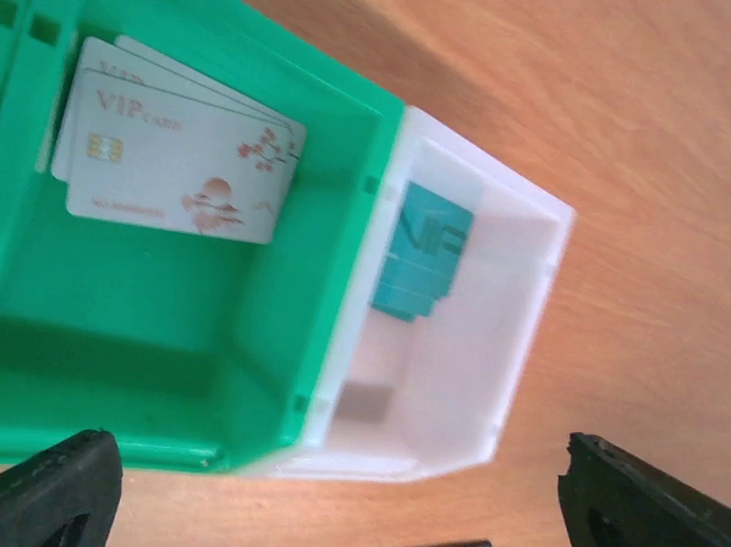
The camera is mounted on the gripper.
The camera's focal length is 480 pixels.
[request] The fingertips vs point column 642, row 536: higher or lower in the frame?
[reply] higher
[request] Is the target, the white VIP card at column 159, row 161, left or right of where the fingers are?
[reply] left
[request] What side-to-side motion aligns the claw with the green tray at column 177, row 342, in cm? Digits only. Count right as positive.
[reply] -8.0
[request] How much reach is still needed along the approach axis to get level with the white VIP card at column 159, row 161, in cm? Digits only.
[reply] 12.6
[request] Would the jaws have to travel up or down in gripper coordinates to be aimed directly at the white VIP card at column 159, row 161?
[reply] up
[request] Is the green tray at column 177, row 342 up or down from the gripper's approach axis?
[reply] down
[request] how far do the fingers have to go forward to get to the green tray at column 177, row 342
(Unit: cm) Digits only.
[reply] 12.7
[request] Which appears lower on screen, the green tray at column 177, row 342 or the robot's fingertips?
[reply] the robot's fingertips
